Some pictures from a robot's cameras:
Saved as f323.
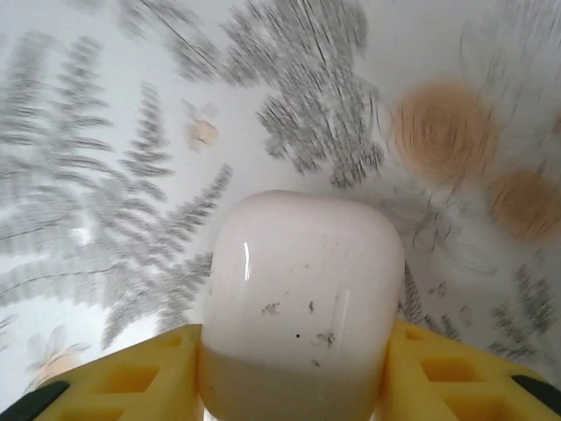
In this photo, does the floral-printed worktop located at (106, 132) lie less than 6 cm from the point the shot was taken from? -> No
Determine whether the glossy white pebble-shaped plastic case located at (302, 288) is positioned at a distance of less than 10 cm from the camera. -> Yes
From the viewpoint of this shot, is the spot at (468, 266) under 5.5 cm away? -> No
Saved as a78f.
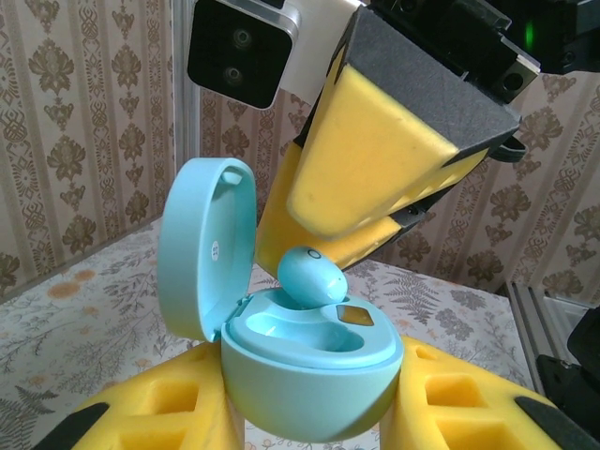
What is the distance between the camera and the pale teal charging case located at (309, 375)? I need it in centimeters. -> About 6.0 cm
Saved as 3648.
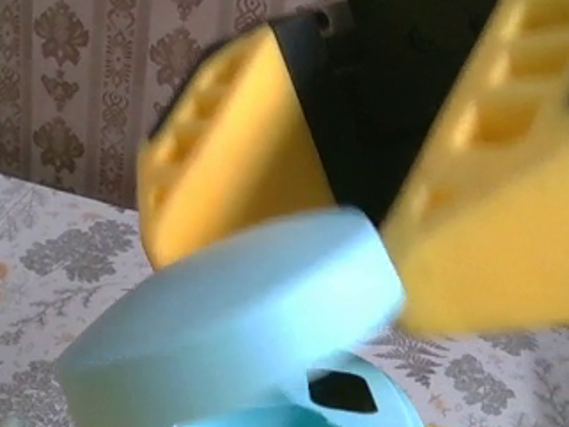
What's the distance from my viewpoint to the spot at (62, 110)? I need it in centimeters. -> About 80.0 cm
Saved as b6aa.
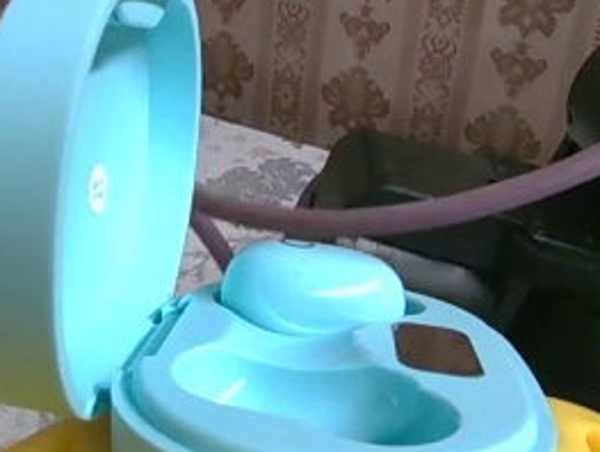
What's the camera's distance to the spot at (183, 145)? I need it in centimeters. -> About 10.9 cm
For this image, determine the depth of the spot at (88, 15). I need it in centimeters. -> About 6.6 cm
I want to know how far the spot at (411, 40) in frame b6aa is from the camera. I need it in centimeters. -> About 77.0 cm
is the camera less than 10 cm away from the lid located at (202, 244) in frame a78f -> Yes
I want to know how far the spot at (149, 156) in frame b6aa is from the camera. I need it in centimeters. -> About 10.6 cm
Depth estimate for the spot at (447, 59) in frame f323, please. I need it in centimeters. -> About 13.4 cm
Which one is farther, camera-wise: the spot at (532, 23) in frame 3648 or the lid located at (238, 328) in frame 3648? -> The spot at (532, 23) in frame 3648
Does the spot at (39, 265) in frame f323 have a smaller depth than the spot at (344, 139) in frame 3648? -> Yes
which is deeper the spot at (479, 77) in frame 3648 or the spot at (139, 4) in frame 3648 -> The spot at (139, 4) in frame 3648
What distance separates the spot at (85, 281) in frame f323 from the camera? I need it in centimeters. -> About 12.3 cm
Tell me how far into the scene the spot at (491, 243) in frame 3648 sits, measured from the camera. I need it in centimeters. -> About 9.5 cm
